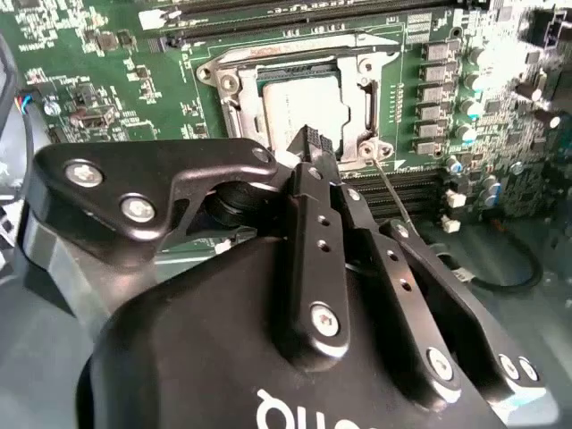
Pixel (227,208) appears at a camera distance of 4.5 inches.
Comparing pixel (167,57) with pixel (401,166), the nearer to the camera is pixel (167,57).
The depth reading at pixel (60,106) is 7.6 inches.
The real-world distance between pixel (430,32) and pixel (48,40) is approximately 7.5 inches.
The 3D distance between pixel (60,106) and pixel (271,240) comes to 6.7 inches.
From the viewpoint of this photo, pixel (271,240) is 3.7 inches away.
